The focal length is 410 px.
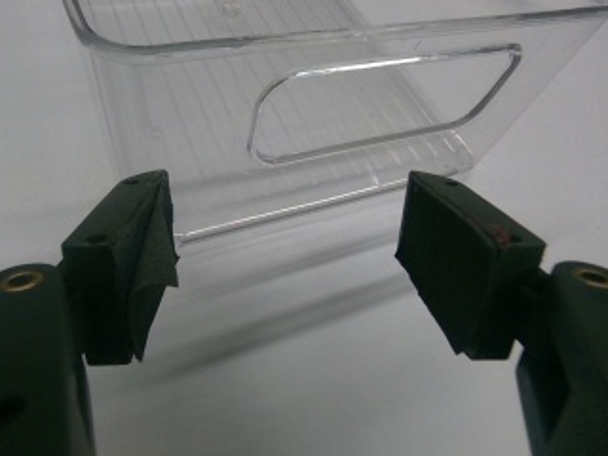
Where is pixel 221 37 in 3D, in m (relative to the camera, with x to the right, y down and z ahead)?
(-0.042, -0.097, 0.207)

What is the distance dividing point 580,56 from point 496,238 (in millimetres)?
268

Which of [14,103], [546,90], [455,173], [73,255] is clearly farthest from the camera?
[546,90]

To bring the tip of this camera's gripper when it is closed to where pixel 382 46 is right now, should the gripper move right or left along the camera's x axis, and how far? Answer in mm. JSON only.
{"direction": "right", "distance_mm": 24}

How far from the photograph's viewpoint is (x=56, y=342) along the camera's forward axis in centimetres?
5.7

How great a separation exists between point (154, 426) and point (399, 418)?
0.076 m

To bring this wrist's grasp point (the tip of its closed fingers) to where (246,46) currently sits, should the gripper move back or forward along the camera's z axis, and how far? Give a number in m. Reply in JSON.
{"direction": "back", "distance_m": 0.026}

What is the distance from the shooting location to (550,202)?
0.200 m

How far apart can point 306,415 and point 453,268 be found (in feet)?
0.224

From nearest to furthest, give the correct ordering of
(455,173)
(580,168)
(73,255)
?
(73,255), (455,173), (580,168)

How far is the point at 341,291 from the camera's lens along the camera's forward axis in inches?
5.99

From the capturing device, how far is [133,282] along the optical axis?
0.255 ft

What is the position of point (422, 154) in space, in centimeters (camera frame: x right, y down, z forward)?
(5.4, -3.4, 19.5)

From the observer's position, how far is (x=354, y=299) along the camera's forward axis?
15.2 centimetres

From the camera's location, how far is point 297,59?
0.100m

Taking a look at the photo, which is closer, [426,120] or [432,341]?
[432,341]

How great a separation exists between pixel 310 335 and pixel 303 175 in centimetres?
6.6

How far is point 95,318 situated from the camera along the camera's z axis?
0.237 ft

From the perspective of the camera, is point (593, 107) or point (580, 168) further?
point (593, 107)

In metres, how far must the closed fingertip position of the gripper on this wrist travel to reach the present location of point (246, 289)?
0.047

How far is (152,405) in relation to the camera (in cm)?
11.8

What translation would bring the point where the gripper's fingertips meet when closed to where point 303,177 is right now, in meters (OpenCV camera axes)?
(0.004, -0.016, 0.064)

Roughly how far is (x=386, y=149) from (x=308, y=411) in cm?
11.8

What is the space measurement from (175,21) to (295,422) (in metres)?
0.193

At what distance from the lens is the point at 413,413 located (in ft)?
0.447

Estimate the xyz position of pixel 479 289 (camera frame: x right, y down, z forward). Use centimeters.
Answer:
(3.4, 1.2, 8.3)

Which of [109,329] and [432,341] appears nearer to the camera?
[109,329]
